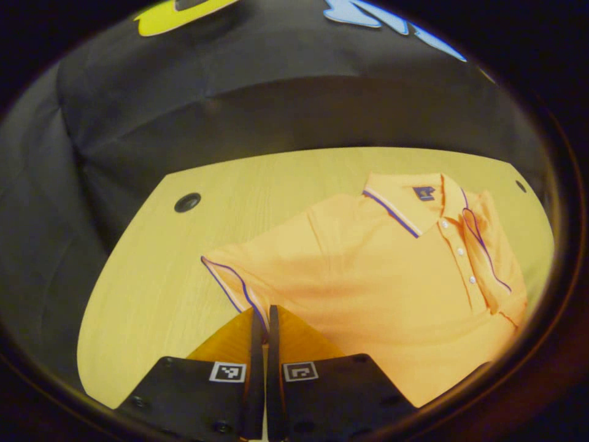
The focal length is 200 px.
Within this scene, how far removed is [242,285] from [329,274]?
89 mm

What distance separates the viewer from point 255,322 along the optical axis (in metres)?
0.109

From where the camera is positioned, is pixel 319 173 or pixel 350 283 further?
pixel 319 173

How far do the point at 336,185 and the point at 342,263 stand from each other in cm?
16.0

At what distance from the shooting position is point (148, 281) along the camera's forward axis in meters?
0.209

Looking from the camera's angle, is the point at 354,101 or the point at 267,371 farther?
the point at 354,101

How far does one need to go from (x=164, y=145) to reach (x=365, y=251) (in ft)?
1.658

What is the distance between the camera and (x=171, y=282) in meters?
0.207

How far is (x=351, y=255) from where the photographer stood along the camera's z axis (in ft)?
0.689

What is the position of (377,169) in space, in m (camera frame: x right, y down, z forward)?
(0.159, -0.109, 0.338)

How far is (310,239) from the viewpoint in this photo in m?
0.231

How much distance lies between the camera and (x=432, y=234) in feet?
0.719

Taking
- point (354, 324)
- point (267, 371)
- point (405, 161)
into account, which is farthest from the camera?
point (405, 161)

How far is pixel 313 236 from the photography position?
0.233m

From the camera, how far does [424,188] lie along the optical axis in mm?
281

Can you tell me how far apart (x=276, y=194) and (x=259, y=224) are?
0.073m

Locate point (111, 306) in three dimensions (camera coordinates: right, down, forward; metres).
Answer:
(-0.273, 0.151, 0.173)

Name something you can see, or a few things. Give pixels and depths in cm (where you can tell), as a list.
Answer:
- pale yellow wooden table [148,294]: 19.3 cm
- outspread sleeve [234,276]: 17.5 cm
- button placket [459,252]
